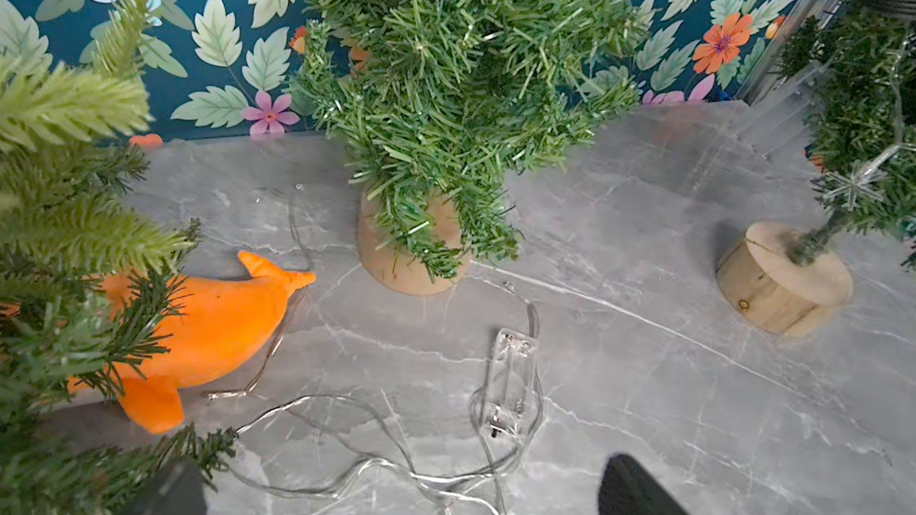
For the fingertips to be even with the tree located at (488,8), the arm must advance 20.0 centimeters.
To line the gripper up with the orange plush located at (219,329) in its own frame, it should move 13.0 centimeters left and 14.8 centimeters down.
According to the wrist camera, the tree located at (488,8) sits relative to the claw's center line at 5.0 centimeters up.
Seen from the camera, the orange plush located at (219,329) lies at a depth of 35.0 centimeters.
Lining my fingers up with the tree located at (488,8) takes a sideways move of 3.8 centimeters right.
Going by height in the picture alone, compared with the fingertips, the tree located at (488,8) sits higher.
